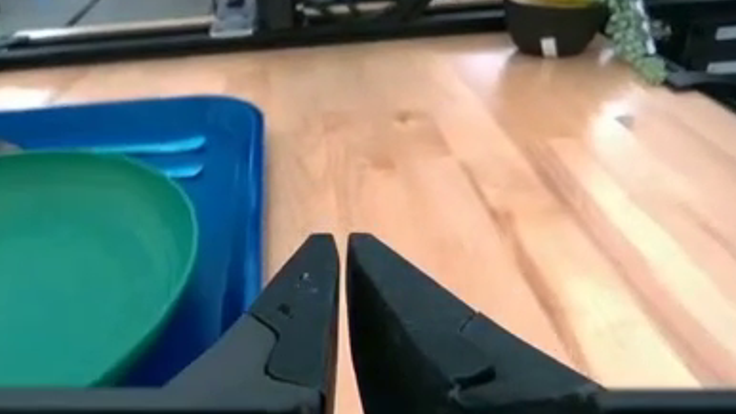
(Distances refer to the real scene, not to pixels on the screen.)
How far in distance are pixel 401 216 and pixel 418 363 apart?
339 mm

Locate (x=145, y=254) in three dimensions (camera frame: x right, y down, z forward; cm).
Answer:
(-12.9, 2.8, 34.6)

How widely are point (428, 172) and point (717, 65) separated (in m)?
0.529

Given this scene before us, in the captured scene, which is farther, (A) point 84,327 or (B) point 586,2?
(B) point 586,2

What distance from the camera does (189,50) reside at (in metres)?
0.702

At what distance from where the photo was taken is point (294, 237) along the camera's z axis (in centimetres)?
39.2

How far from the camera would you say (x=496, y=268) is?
14.32 inches

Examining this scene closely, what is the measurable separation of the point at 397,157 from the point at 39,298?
271 mm

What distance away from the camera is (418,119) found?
0.539 metres

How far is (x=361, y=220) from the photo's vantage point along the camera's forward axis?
0.408 metres

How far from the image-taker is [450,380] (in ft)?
0.207

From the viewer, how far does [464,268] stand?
36.4 centimetres

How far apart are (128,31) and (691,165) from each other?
2.109ft

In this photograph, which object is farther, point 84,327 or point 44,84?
point 44,84

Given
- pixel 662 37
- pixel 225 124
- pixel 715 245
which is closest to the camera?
pixel 715 245

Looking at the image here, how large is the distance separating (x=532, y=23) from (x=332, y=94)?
219 millimetres

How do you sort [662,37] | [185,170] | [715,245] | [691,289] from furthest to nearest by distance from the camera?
[662,37], [185,170], [715,245], [691,289]

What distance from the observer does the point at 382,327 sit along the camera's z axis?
0.280 ft

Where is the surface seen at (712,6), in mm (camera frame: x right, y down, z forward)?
(402, -238, 766)

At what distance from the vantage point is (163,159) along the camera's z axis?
0.484 m

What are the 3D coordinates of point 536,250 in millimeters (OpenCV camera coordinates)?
(96, 25, 377)

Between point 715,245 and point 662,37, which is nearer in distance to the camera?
point 715,245

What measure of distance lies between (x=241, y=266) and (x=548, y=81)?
0.394m
